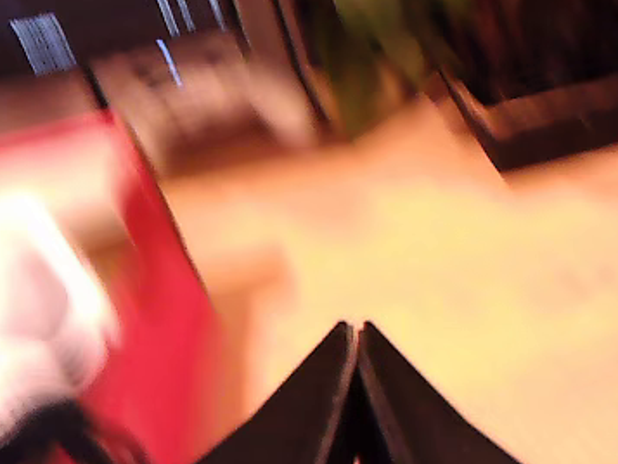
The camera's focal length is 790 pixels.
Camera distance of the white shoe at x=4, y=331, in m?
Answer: 0.308
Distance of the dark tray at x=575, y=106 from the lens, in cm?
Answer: 41.1
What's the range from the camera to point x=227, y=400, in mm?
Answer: 366
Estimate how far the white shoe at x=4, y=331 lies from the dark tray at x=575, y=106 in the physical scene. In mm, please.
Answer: 296
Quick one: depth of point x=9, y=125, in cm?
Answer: 63.4
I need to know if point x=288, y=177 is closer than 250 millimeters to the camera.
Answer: No
